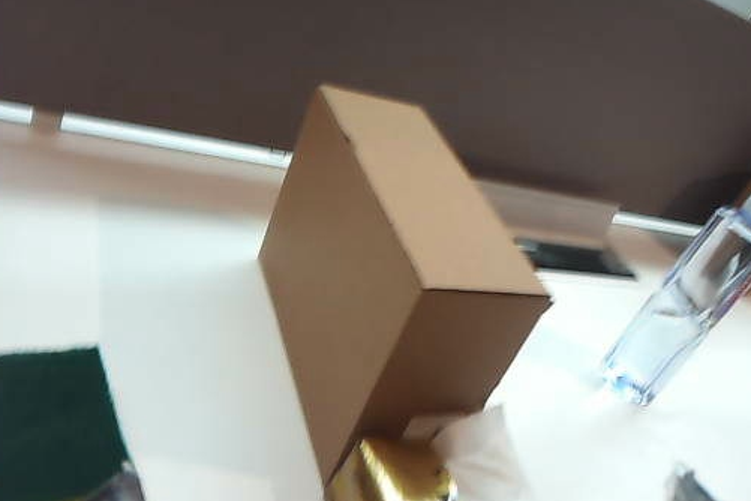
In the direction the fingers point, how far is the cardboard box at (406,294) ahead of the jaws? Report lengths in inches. 9.4 inches more.
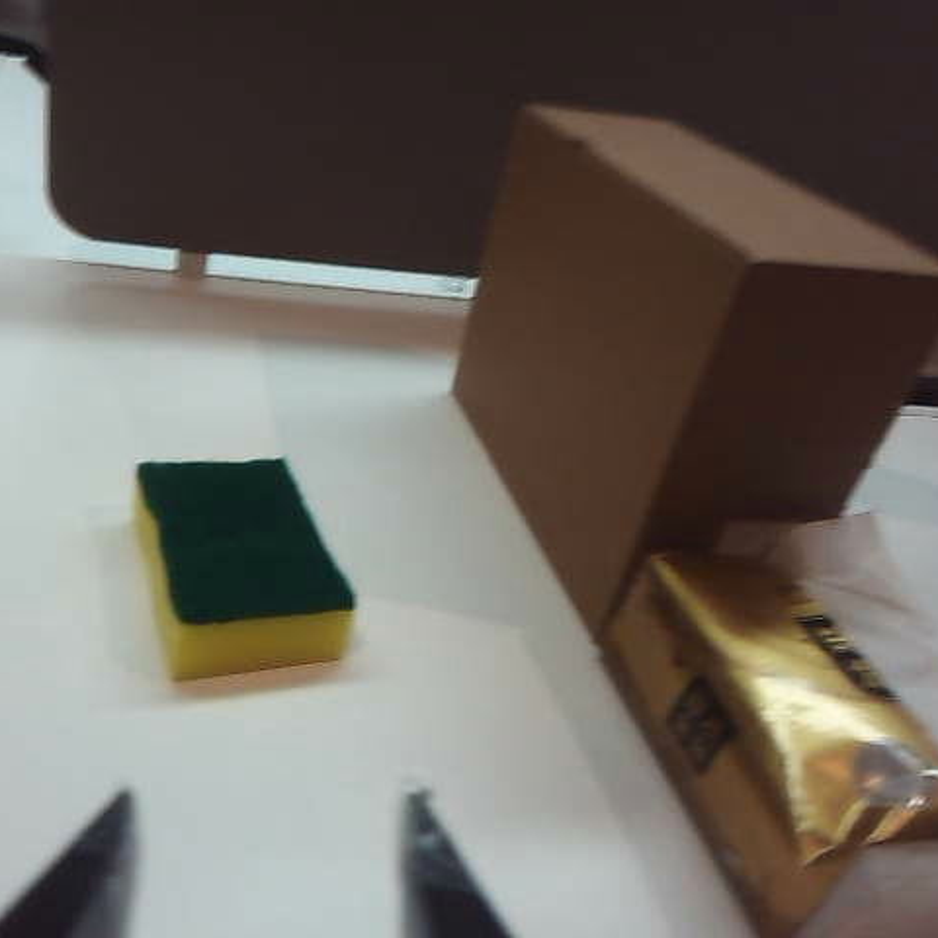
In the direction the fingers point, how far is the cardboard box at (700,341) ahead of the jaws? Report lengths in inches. 9.4 inches more.
